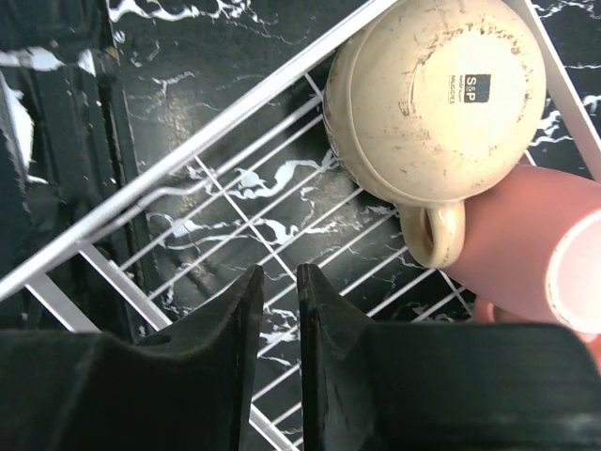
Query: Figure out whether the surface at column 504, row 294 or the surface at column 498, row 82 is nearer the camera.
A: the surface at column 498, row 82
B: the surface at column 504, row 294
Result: A
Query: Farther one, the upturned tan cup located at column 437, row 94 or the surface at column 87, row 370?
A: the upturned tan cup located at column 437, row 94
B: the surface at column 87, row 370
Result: A
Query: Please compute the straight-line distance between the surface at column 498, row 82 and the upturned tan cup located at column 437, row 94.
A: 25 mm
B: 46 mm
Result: A
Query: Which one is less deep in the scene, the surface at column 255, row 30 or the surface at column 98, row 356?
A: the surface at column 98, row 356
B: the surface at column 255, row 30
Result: A
